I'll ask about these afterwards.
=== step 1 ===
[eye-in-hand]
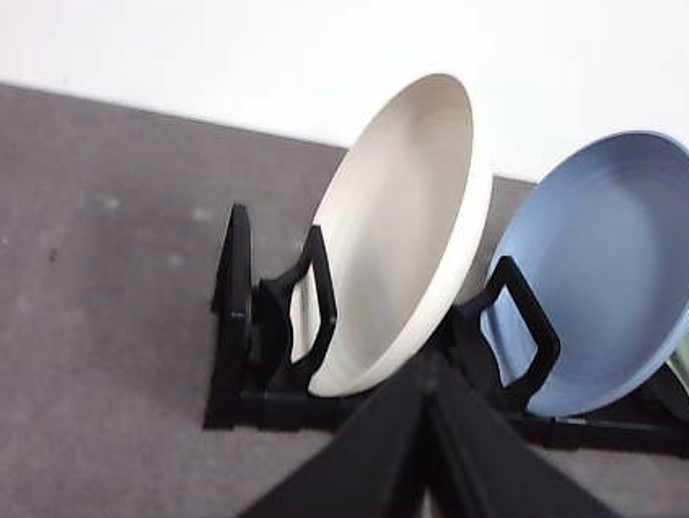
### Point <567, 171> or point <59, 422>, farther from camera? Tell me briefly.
Point <567, 171> is farther.

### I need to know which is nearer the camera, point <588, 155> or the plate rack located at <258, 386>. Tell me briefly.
The nearer one is the plate rack located at <258, 386>.

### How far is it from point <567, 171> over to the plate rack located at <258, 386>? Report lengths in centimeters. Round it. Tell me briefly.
roughly 27 cm

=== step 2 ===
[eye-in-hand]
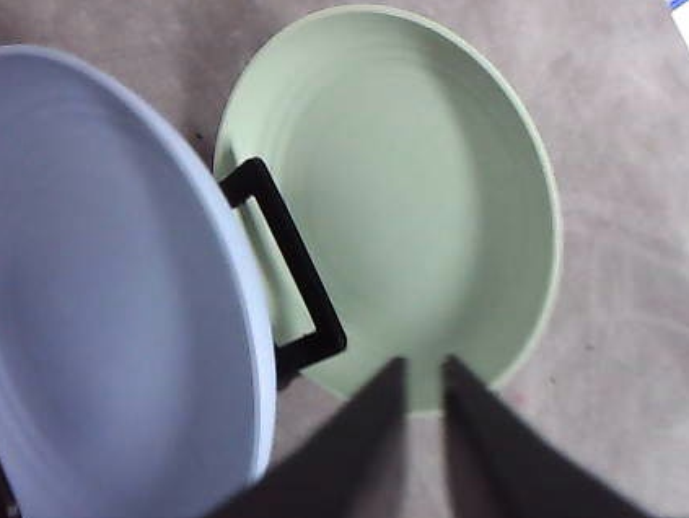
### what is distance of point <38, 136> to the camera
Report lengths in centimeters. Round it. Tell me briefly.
Roughly 30 cm from the viewpoint.

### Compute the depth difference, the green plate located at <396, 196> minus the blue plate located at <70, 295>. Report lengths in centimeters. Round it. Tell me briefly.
6 cm behind.

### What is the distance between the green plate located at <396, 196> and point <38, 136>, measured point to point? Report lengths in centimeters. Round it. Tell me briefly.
16 cm or so.

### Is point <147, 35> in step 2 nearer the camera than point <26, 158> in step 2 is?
no

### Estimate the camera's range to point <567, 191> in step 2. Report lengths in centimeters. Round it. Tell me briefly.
Depth: 61 cm.

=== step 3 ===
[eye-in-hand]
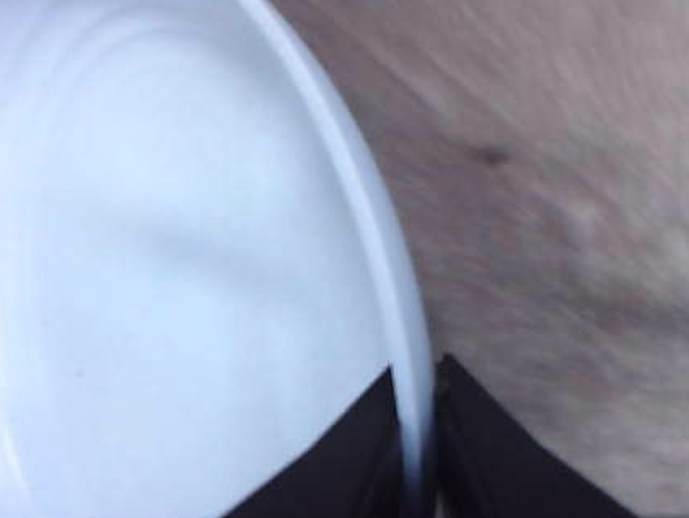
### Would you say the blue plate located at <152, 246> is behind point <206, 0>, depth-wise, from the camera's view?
yes

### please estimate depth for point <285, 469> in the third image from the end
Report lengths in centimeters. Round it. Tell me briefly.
Approximately 40 cm.

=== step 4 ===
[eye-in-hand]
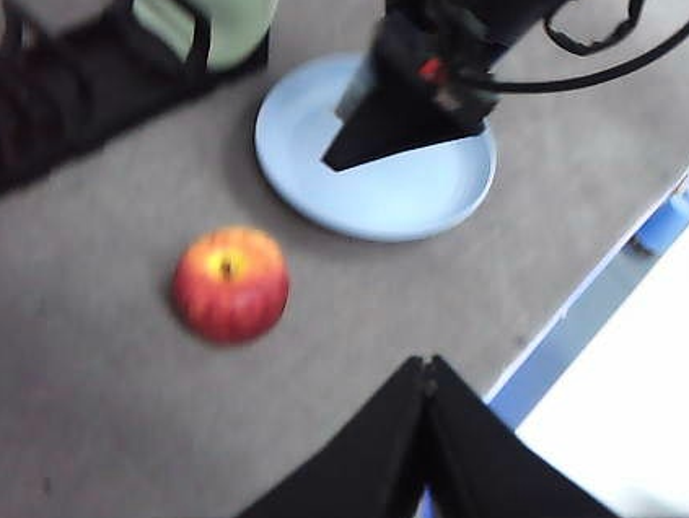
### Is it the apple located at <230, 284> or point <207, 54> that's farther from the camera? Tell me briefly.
Point <207, 54> is the more distant one.

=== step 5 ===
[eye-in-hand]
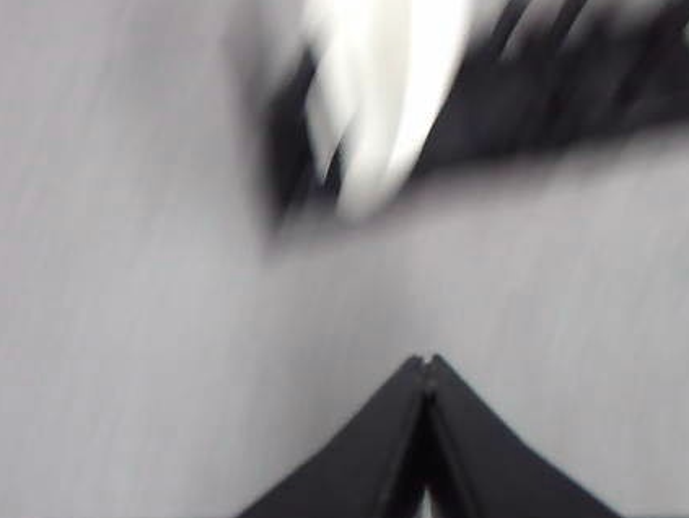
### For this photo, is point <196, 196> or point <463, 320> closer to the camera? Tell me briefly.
point <463, 320>

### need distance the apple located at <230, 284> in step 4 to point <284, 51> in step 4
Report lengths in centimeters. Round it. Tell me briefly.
Straight line: 27 cm.

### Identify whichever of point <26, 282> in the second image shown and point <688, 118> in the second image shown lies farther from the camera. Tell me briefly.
Point <688, 118> in the second image shown, it's more distant.

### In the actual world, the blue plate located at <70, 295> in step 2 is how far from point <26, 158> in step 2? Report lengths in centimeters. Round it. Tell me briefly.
About 6 cm, straight-line.

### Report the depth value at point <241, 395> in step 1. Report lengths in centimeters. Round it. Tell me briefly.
41 cm, roughly.

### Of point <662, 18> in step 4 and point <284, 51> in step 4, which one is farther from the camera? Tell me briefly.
Point <662, 18> in step 4, it's more distant.

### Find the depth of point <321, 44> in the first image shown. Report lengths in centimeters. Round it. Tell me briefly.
Roughly 72 cm from the viewpoint.

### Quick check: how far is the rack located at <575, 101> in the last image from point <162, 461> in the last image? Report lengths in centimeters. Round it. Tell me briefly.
33 cm

